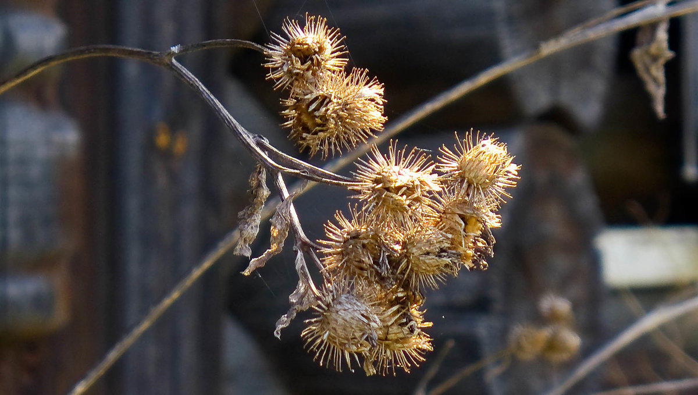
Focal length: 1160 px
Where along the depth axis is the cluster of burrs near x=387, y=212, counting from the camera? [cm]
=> 28.3 cm or so.
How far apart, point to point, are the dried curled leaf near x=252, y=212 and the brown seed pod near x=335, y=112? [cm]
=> My estimate is 3.4 cm.
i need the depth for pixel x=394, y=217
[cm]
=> Looks like 28.5 cm.
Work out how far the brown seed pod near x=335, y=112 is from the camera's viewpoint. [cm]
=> I'd estimate 28.5 cm.
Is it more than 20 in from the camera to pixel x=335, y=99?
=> no
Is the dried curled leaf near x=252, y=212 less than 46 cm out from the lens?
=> yes
